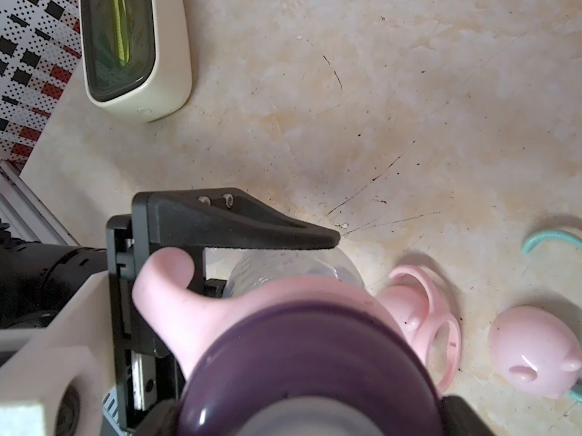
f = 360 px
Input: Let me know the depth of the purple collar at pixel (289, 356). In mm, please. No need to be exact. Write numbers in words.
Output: Eighty-six millimetres
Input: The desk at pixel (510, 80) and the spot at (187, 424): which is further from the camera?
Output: The desk at pixel (510, 80)
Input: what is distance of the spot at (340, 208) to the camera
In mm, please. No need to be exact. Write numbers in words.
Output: Three hundred ninety-five millimetres
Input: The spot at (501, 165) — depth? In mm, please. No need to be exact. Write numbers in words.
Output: Three hundred thirty-nine millimetres
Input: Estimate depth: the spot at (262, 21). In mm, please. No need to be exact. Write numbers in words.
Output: Four hundred sixty-one millimetres
